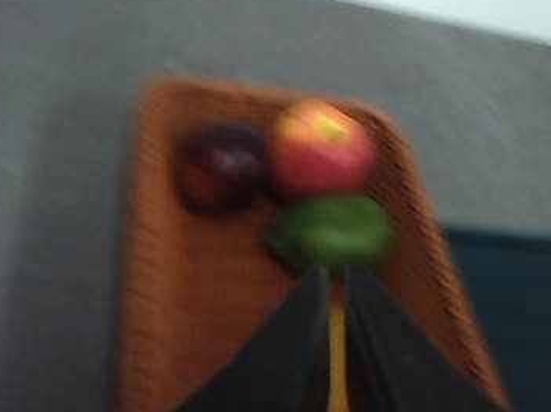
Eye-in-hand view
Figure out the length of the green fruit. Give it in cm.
Approximately 8.0 centimeters.
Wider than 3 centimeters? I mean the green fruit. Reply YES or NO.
YES
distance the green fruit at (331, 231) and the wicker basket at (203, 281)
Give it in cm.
8.3 centimeters
